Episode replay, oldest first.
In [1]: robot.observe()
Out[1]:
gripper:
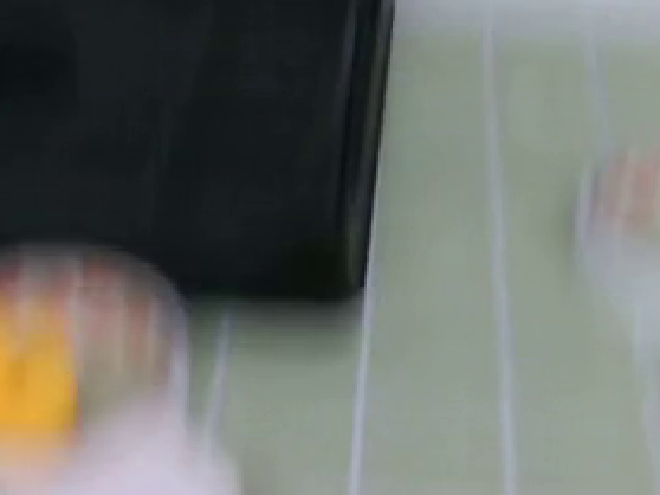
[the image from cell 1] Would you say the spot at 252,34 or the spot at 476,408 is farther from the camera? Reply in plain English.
My answer is the spot at 252,34.
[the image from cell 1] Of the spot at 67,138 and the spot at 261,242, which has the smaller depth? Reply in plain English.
The spot at 261,242 is closest.
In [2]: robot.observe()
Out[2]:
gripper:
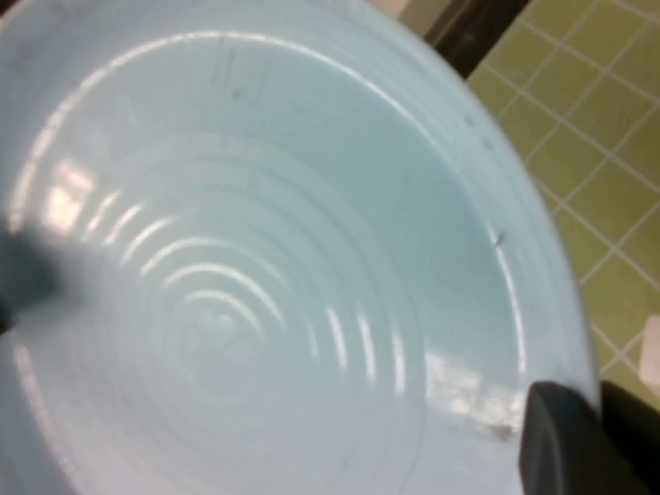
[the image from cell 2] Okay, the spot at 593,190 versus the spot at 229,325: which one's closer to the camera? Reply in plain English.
The spot at 229,325.
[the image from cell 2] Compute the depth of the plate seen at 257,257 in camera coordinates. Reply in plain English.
Roughly 174 mm from the viewpoint.
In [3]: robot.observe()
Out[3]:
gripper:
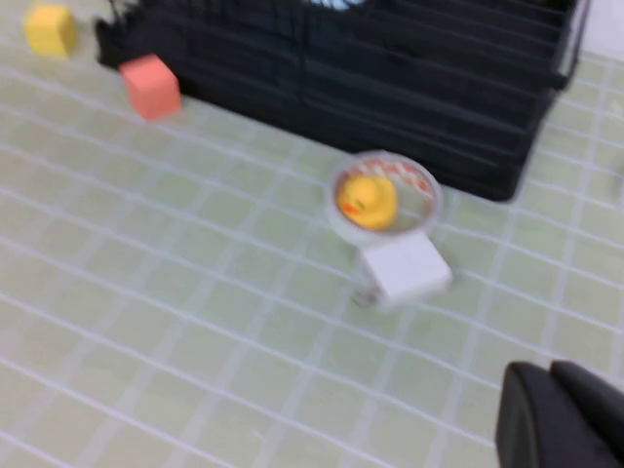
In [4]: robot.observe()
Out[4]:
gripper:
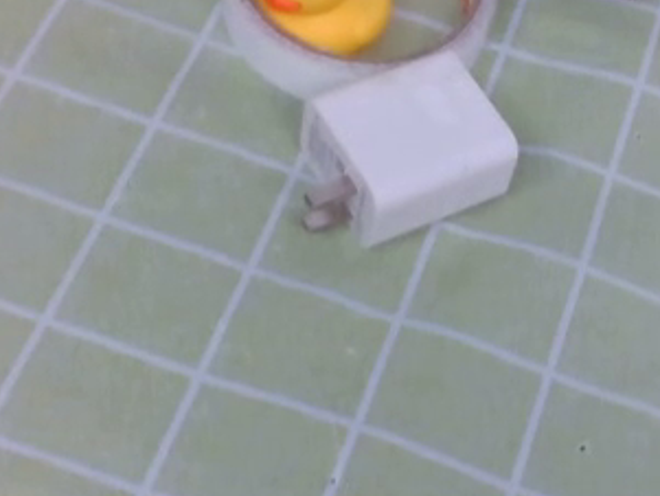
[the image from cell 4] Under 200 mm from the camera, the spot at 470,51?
No
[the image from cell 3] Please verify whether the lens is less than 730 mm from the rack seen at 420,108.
Yes
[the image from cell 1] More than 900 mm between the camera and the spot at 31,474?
No
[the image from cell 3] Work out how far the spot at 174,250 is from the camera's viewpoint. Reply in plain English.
Maybe 449 mm.
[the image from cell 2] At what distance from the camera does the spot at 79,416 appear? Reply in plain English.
It's 212 mm away.
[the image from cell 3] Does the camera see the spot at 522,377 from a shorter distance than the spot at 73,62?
Yes
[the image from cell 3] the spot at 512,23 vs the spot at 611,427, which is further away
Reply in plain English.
The spot at 512,23 is the more distant one.
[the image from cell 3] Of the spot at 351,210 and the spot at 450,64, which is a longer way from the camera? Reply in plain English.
The spot at 450,64 is further.
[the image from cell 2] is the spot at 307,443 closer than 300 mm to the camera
Yes
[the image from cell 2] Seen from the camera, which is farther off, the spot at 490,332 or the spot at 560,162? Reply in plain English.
The spot at 560,162 is more distant.
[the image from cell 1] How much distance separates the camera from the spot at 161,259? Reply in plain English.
Roughly 500 mm from the viewpoint.
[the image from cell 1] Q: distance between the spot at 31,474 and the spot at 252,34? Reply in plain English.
About 290 mm, straight-line.
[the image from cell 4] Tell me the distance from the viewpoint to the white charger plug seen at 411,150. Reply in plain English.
Somewhere near 402 mm.
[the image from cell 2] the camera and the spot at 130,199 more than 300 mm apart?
No
